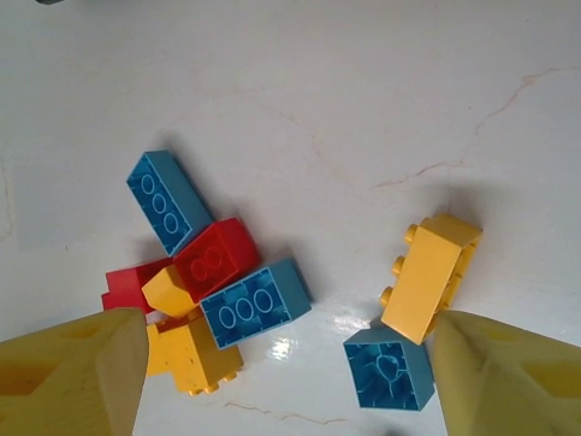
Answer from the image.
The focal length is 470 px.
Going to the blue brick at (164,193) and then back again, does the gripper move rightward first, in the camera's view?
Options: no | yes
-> no
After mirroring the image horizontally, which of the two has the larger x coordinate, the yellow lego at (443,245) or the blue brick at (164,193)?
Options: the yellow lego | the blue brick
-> the blue brick
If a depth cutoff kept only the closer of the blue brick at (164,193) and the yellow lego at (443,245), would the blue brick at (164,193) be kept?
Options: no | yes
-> no
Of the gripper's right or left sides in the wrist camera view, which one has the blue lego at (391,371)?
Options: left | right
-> right
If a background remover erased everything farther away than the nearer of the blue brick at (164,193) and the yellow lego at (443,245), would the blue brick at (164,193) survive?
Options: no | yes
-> no
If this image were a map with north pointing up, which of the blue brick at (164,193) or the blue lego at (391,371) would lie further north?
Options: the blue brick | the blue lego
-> the blue brick
